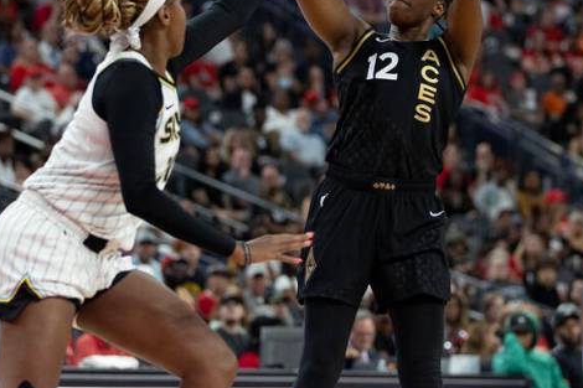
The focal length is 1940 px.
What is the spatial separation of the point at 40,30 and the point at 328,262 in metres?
15.0

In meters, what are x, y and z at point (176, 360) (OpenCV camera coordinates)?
(-0.36, 0.52, 6.09)

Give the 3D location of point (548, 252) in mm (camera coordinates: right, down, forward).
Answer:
(2691, 611, 20418)

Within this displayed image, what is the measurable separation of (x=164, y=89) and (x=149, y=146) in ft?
0.99

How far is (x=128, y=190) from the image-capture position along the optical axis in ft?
19.2

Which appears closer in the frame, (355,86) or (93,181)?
(93,181)

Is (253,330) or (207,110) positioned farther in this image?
(207,110)

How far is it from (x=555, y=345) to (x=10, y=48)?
6936 millimetres

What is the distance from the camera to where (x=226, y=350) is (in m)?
6.13

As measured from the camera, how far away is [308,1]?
23.5 feet

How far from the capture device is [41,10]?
2173 centimetres

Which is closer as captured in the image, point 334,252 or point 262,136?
point 334,252

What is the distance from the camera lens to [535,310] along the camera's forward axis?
17.6 metres

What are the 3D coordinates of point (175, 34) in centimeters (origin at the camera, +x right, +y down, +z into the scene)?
(-38, -52, 631)

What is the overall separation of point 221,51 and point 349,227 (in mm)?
16316

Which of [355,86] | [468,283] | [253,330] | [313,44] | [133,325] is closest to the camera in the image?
[133,325]

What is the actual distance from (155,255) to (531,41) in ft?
35.0

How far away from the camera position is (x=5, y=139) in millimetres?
18327

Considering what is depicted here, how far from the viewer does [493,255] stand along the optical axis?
20.2 metres

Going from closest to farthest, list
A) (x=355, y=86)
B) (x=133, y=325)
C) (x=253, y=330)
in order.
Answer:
(x=133, y=325) → (x=355, y=86) → (x=253, y=330)

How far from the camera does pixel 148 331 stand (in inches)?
238

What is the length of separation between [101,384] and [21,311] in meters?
7.21

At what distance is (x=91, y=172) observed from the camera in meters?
6.05
